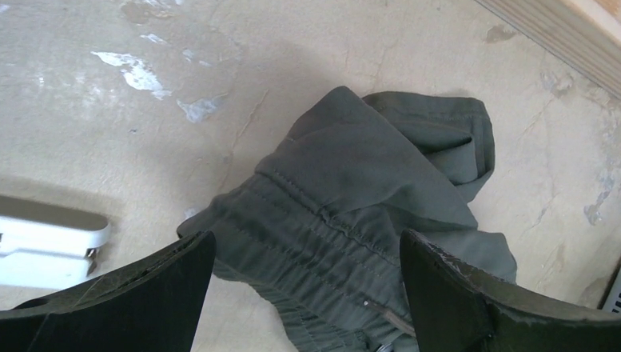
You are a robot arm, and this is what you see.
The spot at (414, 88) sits 265 mm from the camera.
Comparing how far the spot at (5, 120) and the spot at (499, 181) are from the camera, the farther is the spot at (499, 181).
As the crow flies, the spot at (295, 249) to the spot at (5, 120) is 169 mm.
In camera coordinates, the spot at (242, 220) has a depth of 161 mm.
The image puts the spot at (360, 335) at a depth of 243 mm.
